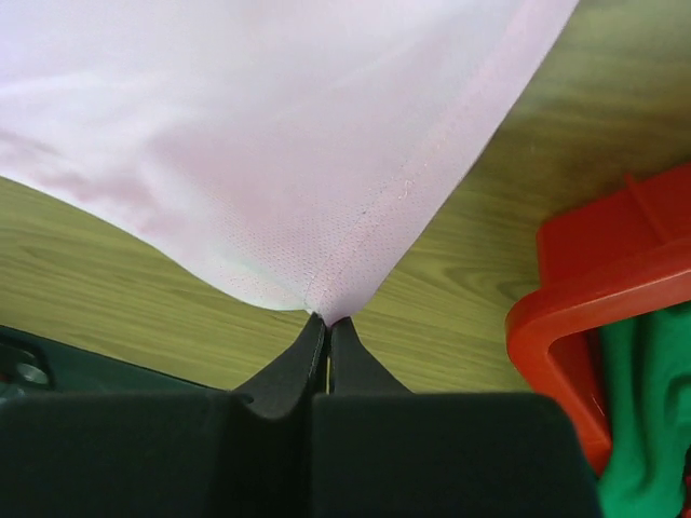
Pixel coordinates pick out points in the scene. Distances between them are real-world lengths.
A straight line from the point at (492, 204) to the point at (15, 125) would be 260 mm long.
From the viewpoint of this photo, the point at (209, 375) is 352 mm away.
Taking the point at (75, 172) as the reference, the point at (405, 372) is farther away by 56 mm.
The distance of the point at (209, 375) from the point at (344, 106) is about 263 mm.
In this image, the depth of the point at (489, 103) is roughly 158 mm.
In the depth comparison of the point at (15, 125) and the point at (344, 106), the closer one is the point at (344, 106).
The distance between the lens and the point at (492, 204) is 203 mm.
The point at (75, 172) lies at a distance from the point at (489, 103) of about 224 mm.
